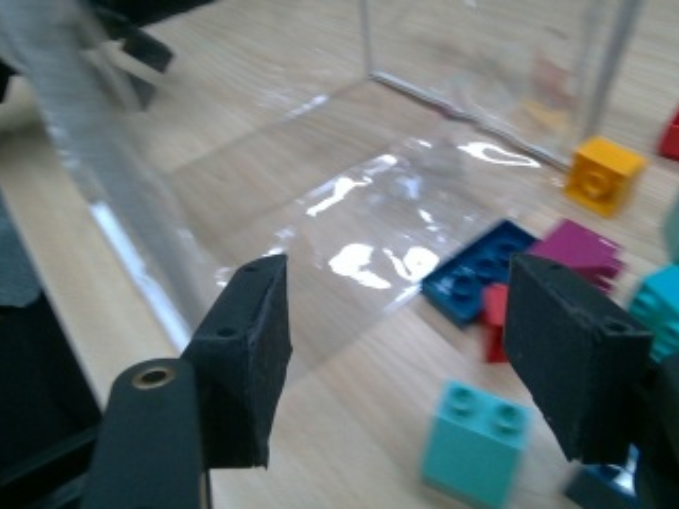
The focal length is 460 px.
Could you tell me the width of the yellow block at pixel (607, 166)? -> 33 mm
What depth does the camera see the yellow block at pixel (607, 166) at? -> 240 mm
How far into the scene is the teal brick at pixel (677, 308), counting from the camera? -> 179 mm
